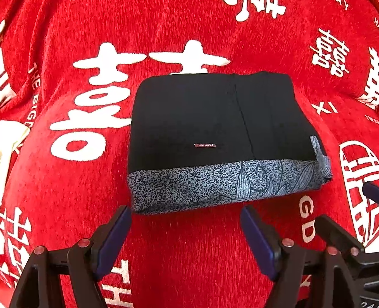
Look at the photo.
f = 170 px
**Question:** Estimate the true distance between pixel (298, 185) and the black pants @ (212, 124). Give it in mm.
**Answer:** Around 123 mm, point to point.

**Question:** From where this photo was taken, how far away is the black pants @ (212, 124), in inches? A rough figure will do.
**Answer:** It's 8 in away.

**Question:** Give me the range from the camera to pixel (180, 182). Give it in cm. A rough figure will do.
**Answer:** Maybe 16 cm.

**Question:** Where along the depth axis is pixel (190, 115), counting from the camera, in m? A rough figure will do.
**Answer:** 0.20 m.

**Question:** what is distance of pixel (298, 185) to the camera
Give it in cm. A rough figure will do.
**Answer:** About 16 cm from the camera.

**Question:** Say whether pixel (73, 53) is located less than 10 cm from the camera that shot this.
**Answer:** No

